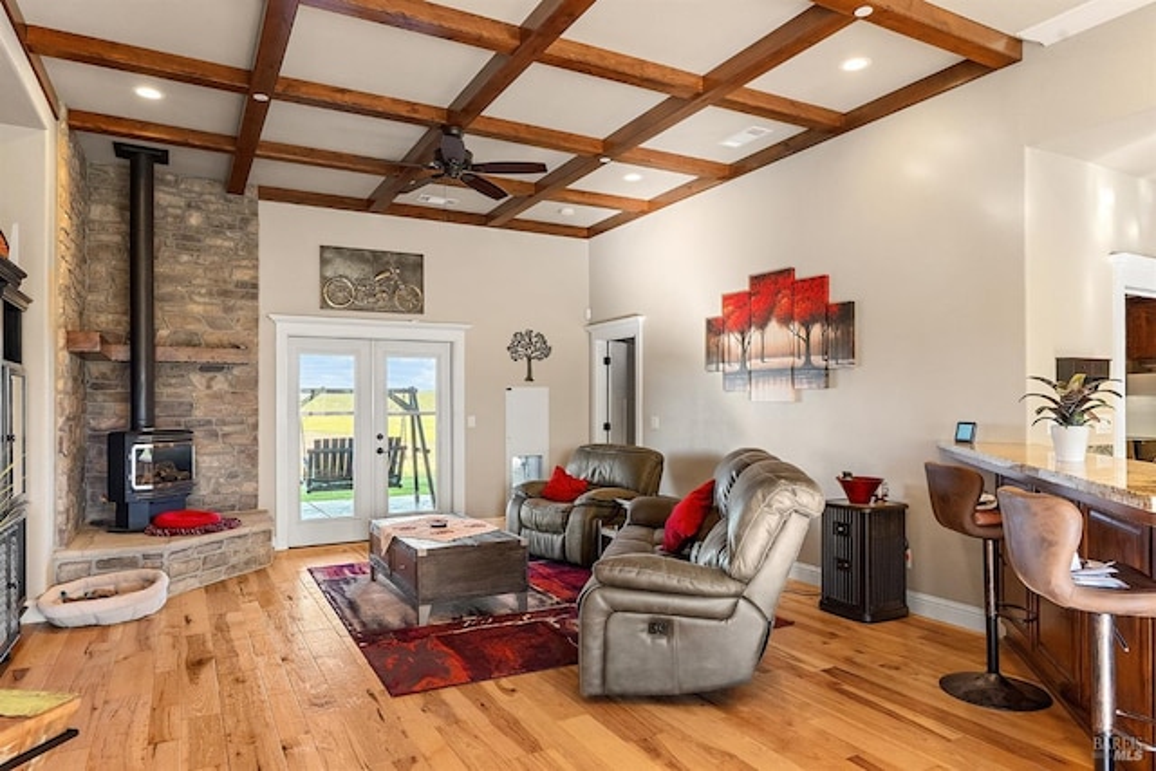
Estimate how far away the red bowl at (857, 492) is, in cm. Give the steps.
Opposite edges: (837, 480), (882, 481)
True span: about 27.5 cm
Span in the image = sqrt((882 - 837)^2 + (481 - 480)^2) = 45 px
Focal length: about 740 px
Depth = focal length * true span / span in the image = 740 * 27.5 / 45 = 452.2 cm
